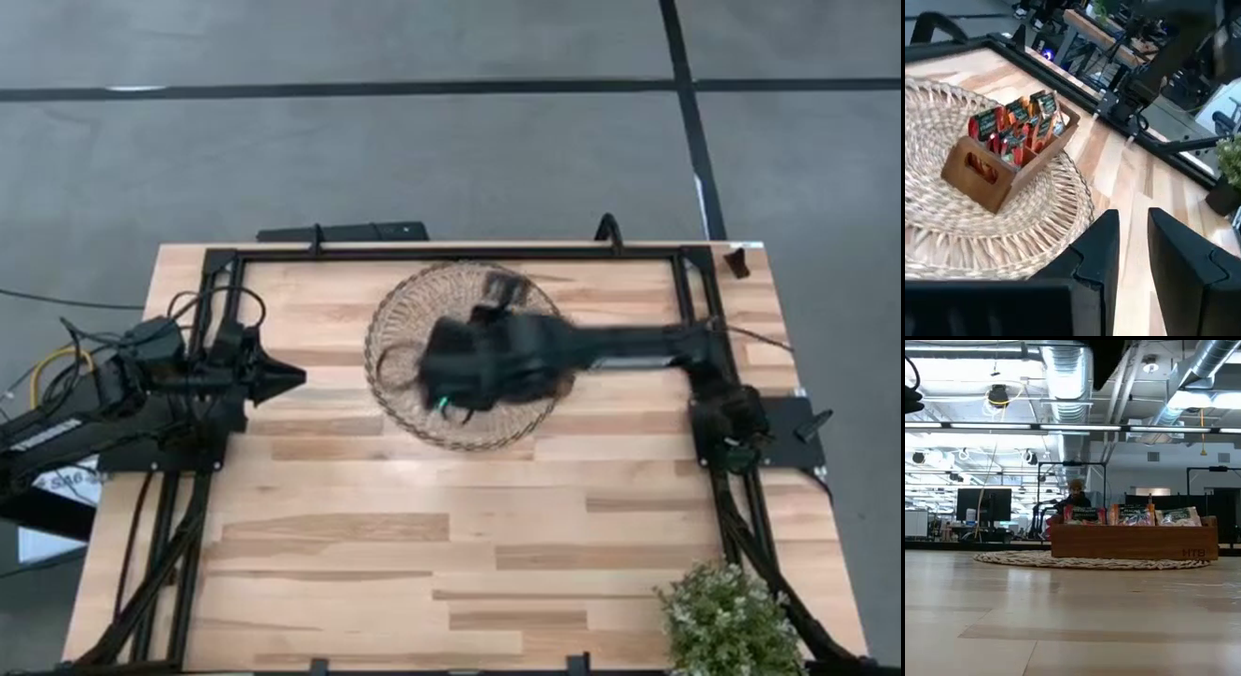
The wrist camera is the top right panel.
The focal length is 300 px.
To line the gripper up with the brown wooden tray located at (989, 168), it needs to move 0.14 metres left.
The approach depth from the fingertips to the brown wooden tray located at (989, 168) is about 0.21 metres.
